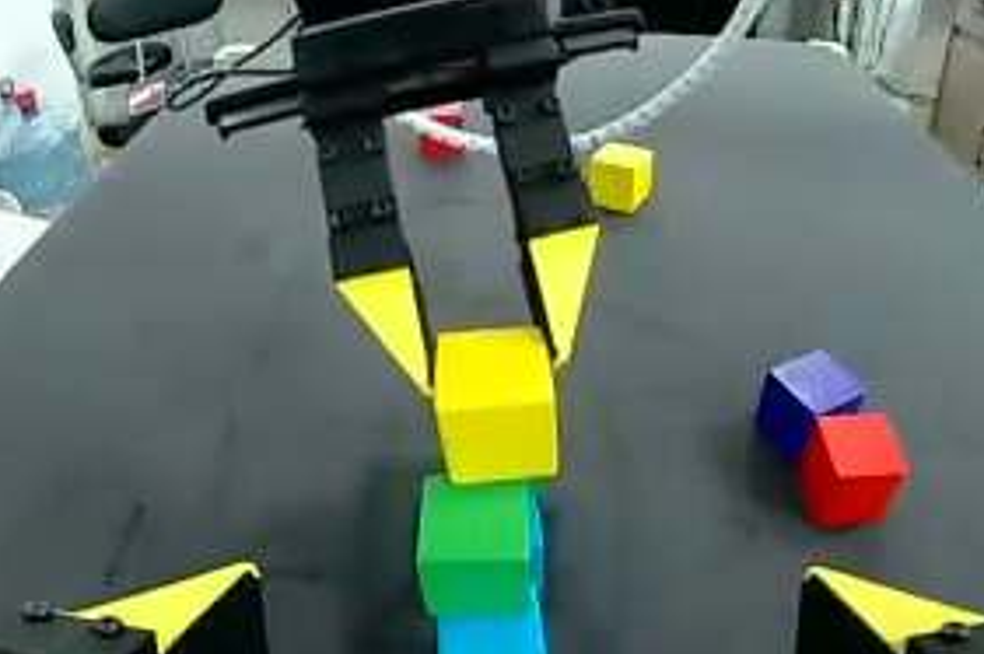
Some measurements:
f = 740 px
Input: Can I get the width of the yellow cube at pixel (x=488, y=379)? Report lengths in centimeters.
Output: It's about 3.0 cm across.
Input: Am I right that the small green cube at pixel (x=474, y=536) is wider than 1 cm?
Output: Yep
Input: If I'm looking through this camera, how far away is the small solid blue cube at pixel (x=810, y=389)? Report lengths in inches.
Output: It's about 10.7 in away.
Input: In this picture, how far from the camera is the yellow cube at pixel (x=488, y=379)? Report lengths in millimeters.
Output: The depth is 189 mm.
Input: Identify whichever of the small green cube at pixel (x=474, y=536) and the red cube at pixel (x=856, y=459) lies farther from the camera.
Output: The red cube, it's more distant.
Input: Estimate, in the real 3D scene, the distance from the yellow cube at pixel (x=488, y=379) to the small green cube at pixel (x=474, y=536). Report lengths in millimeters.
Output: Looks like 42 mm.
